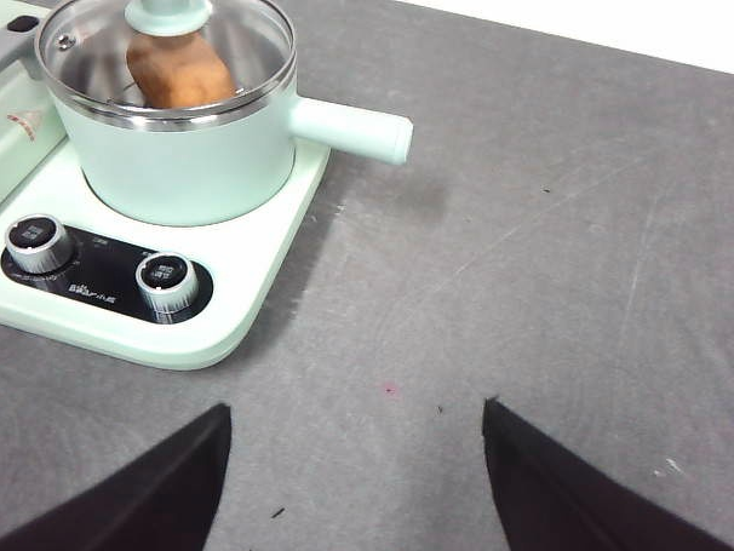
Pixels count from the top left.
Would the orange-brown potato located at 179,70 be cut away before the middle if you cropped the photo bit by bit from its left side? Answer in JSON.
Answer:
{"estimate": "yes"}
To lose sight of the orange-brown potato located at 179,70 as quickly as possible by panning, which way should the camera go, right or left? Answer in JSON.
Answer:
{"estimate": "right"}
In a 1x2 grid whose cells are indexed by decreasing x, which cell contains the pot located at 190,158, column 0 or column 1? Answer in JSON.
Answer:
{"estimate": "column 1"}
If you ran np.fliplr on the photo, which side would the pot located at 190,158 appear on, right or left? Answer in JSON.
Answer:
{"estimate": "right"}
